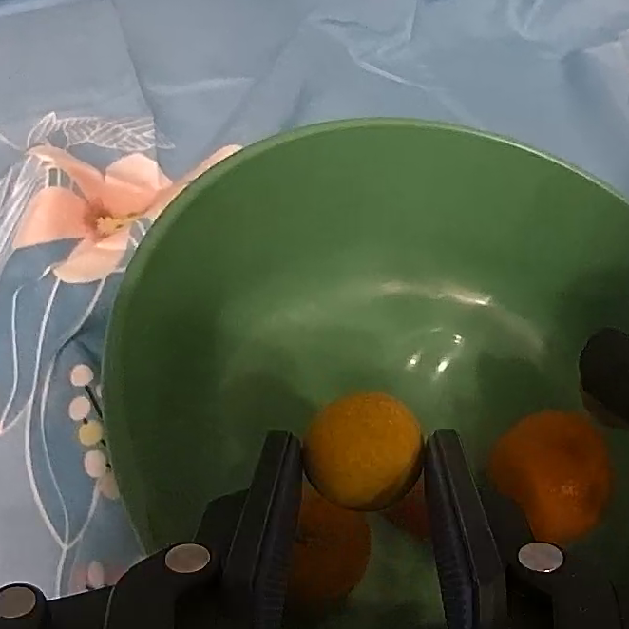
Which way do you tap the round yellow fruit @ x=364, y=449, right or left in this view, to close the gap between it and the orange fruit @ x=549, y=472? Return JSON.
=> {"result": "right"}
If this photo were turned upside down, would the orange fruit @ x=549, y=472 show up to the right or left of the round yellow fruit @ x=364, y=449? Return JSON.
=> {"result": "left"}
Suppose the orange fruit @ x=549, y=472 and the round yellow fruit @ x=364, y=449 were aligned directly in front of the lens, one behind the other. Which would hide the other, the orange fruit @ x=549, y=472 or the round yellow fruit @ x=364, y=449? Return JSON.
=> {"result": "the round yellow fruit"}
